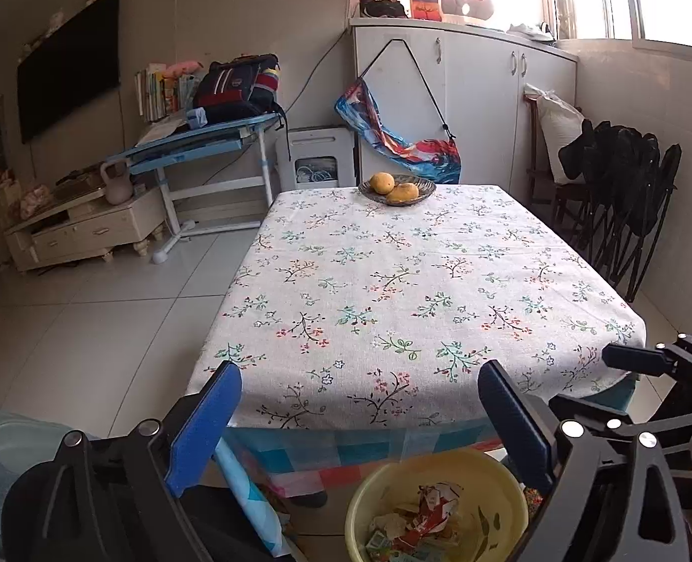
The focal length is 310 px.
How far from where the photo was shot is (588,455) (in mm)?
48

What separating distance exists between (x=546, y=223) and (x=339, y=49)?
1.33 meters

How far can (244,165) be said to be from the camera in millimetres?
1491

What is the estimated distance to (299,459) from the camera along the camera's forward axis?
0.977ft

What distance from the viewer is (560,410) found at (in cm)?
13.0

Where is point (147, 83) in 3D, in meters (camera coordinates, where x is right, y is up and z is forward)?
(-1.006, 0.976, 1.062)

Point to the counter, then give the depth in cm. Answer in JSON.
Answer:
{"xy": [410, 294], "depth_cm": 33.3}

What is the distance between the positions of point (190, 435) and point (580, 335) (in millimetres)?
328

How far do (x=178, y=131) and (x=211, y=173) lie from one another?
1.561 ft

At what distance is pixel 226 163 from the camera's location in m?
1.50

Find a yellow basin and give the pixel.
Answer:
(375, 494)

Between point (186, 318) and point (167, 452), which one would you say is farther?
point (186, 318)

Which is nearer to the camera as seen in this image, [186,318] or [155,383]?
[155,383]

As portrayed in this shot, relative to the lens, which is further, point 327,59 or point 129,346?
point 327,59

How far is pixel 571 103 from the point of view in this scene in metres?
1.11

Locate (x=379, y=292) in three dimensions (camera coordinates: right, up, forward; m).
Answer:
(0.036, -0.013, 0.340)

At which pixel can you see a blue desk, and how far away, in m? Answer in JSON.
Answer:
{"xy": [200, 144], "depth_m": 1.068}

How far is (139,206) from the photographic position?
130.3cm

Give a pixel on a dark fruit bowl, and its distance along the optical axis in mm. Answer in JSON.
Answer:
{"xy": [398, 189], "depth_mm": 546}

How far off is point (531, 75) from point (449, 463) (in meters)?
1.64

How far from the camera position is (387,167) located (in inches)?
53.29
